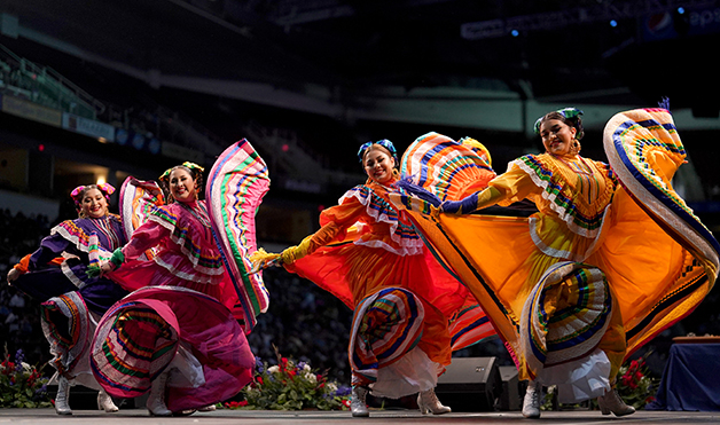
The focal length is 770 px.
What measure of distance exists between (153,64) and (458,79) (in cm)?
859

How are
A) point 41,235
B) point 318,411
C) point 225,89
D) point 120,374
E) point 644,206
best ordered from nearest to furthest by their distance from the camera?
point 644,206 < point 120,374 < point 318,411 < point 41,235 < point 225,89

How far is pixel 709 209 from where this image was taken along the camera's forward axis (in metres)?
20.2

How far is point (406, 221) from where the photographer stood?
16.2ft

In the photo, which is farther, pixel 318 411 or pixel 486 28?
pixel 486 28

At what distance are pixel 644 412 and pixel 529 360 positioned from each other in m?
2.22

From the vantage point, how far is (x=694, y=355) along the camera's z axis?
20.3 feet

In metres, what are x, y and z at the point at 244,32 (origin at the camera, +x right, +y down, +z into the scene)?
(-3.09, -4.82, 20.76)

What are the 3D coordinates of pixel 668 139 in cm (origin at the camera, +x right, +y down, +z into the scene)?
(174, -41, 438)

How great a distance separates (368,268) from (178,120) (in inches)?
617

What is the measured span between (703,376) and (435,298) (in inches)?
104

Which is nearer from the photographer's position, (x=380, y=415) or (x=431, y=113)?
(x=380, y=415)

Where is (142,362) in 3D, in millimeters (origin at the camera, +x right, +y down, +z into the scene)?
(-1335, 923, 4737)

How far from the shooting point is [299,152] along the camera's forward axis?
22.1 meters

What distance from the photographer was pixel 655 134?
4.37m

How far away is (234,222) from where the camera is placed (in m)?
5.09

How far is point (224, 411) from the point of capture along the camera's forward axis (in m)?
6.26

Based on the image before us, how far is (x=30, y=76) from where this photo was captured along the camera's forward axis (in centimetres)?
1587

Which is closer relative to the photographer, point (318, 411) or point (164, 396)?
point (164, 396)

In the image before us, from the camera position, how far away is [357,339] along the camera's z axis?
4687 millimetres

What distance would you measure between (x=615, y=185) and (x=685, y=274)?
0.61 meters

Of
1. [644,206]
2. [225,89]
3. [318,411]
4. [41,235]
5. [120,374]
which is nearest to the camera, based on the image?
[644,206]

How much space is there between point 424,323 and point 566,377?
111 centimetres
